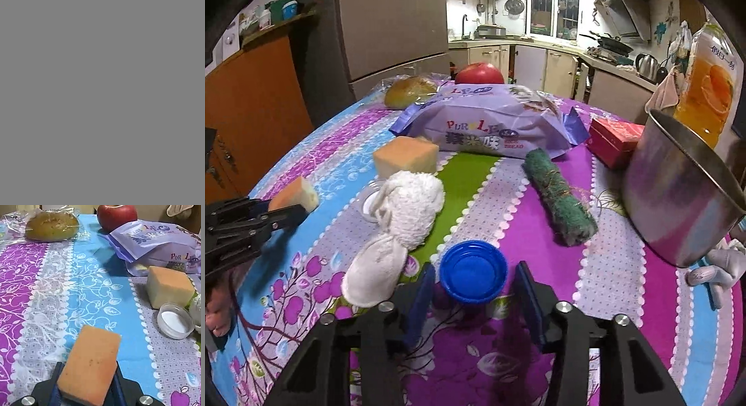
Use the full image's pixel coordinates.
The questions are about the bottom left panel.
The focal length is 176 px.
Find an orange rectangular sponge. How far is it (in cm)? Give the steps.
Location: (90, 369)
Edge pixels: (68, 357), (114, 374)
Apparent size = sqrt((114 - 68)^2 + (374 - 357)^2) = 49 px
True size ≈ 2.9 cm
Depth = focal length * true size / apparent size = 176 * 2.9 / 49 = 10.4 cm
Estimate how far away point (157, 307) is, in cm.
17.8
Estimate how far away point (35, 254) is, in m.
0.240
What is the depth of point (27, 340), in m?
0.145
